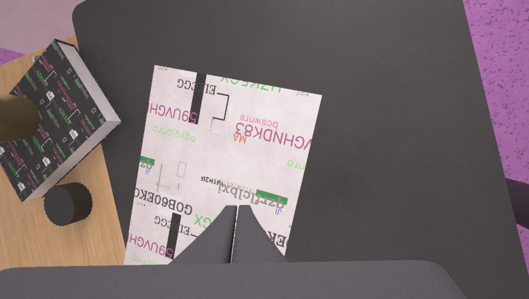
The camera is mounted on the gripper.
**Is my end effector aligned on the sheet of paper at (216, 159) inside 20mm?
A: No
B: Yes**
A

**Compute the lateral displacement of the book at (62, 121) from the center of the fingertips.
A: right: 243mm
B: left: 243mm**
B

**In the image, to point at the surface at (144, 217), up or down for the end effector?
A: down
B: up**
A

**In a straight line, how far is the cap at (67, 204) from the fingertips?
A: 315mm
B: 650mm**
A

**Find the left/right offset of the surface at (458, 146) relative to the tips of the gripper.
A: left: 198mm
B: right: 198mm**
B

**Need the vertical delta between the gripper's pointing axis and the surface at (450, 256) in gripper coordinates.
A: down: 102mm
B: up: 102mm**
A

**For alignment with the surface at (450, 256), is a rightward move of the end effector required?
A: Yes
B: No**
A

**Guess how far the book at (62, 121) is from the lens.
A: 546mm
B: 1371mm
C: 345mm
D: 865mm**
C

